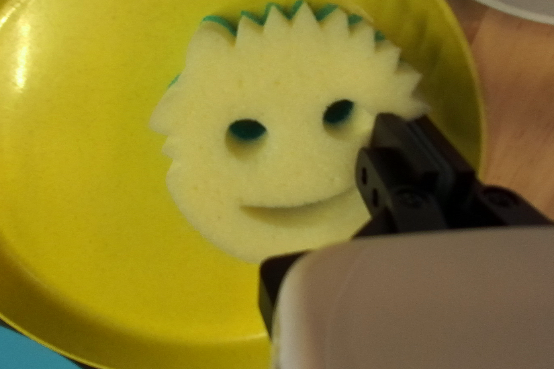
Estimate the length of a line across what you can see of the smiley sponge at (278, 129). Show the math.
Actual span ≈ 9.9 cm
Opposite edges: (217, 247), (342, 9)
Span in pixels = √((342 − 217)² + (247 − 9)²) = 269 px
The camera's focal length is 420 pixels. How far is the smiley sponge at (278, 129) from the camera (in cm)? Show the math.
Depth = focal length × actual span ÷ span in pixels = 420 × 9.9 ÷ 269 = 15.5 cm
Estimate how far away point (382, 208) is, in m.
0.115
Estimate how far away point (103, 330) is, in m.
0.248
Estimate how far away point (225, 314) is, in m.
0.248
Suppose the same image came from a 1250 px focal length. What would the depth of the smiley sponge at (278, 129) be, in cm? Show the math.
Depth = focal length × actual span ÷ span in pixels = 1250 × 9.9 ÷ 269 = 46.0 cm
